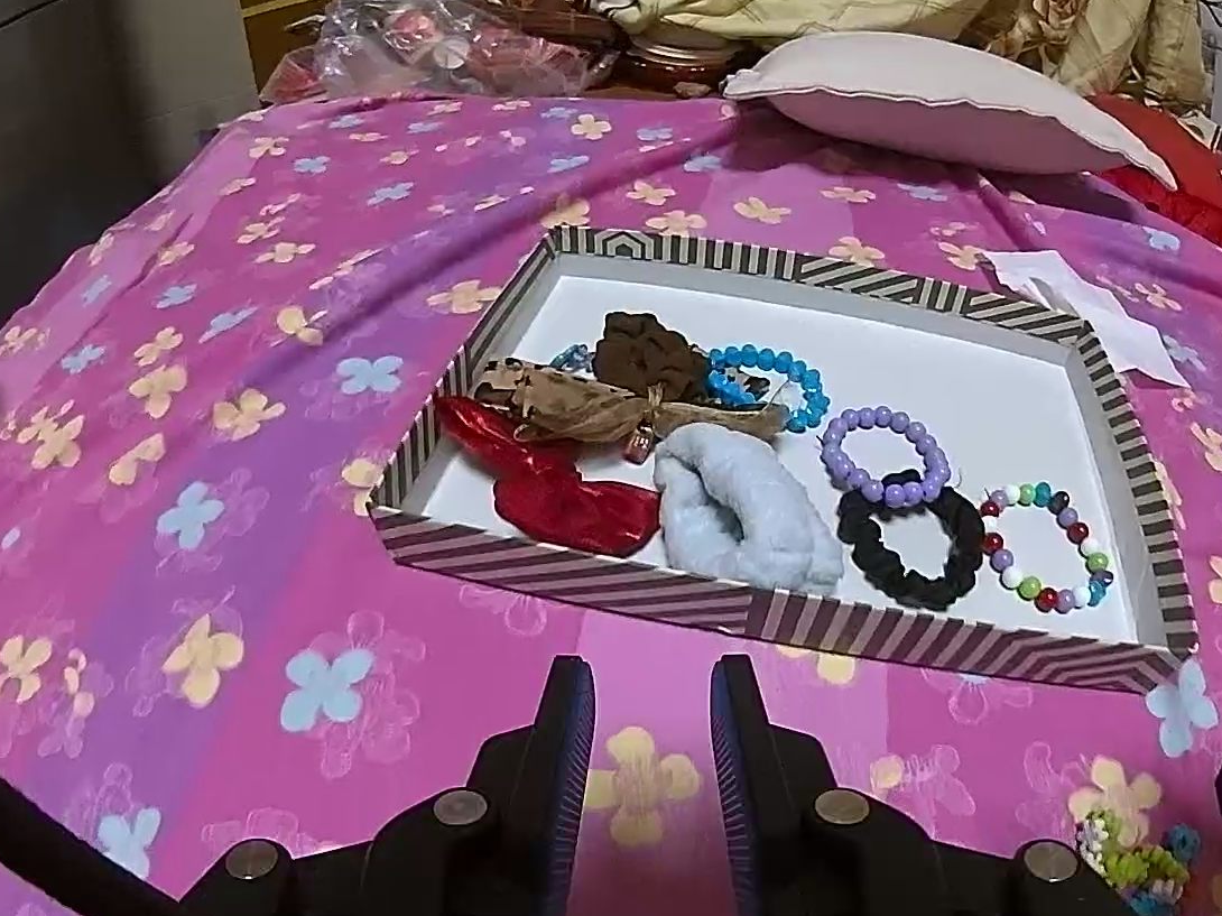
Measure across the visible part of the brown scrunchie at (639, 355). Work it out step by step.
Real size ≈ 5.1 cm
Opposite edges: (598, 345), (708, 367)
Size in pixels = √((708 - 598)² + (367 - 345)²) = 112 px
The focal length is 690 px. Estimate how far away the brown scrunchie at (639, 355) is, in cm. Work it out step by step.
Distance = focal length · real size / size in pixels = 690 · 5.1 / 112 = 31.4 cm
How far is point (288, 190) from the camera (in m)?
0.532
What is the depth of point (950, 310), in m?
0.369
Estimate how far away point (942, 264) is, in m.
0.453
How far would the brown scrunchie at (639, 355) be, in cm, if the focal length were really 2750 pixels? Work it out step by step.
Distance = focal length · real size / size in pixels = 2750 · 5.1 / 112 = 125.2 cm
